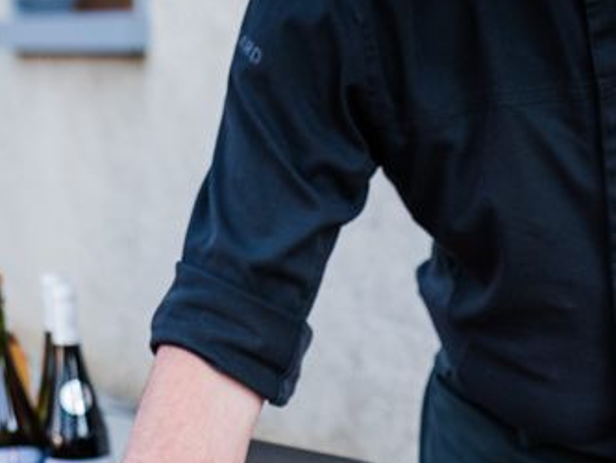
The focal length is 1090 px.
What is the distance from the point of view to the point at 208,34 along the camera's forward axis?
415 centimetres

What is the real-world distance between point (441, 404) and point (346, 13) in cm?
65

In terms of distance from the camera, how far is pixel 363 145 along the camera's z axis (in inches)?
53.0

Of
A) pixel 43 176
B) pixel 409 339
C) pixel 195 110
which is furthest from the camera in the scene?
pixel 43 176

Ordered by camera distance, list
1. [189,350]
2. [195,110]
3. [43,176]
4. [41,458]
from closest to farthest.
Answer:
[189,350]
[41,458]
[195,110]
[43,176]

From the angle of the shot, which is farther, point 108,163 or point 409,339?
point 108,163

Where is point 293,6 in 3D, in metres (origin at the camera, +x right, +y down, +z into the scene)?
(-0.02, -0.26, 1.28)

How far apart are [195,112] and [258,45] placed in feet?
10.0

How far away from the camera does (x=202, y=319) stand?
1.20 m

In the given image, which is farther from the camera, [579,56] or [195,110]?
[195,110]

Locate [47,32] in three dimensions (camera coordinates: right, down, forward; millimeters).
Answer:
(-1187, -905, 5097)

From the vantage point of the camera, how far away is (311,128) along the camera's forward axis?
1.29 metres

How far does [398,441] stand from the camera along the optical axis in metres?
3.61

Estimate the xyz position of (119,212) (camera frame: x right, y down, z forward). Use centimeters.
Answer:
(-83, -8, 489)

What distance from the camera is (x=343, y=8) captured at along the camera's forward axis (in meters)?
1.29

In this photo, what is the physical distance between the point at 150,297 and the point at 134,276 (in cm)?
16

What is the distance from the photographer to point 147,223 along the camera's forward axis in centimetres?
470

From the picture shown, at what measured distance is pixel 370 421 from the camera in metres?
3.72

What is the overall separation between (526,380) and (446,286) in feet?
0.60

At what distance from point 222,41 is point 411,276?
123 cm

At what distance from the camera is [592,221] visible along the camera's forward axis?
4.37 feet

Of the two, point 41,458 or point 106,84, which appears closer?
point 41,458

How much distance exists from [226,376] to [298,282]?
0.46 feet
